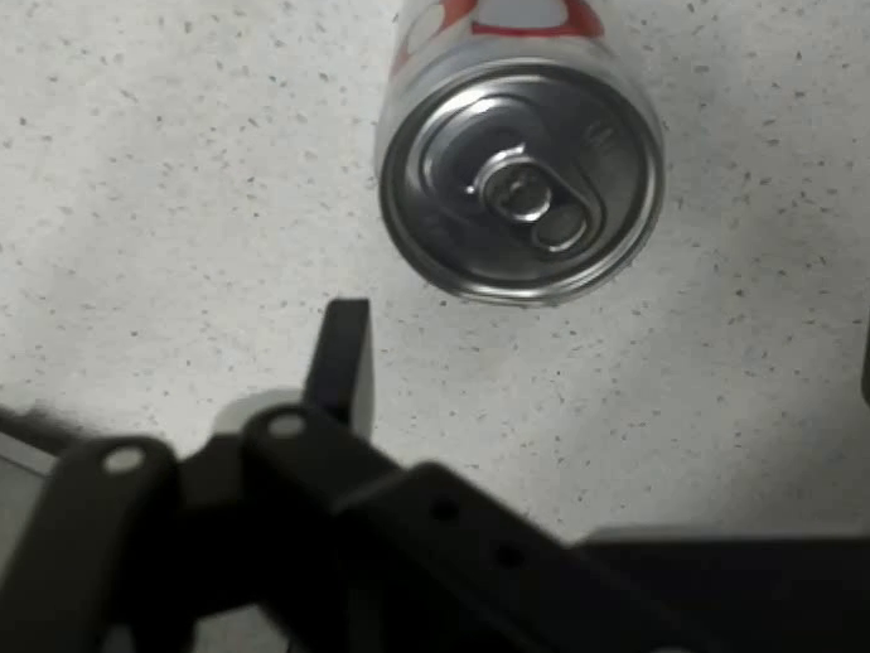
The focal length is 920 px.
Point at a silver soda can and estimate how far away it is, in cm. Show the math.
Location: (520, 134)
Opposite edges: (383, 109), (652, 109)
Size in the image = 652 - 383 = 269 px
Real size ≈ 4.9 cm
Depth = focal length × real size / size in the image = 920 × 4.9 / 269 = 16.8 cm
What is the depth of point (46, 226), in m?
0.305
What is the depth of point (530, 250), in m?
0.180
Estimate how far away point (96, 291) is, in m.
0.319
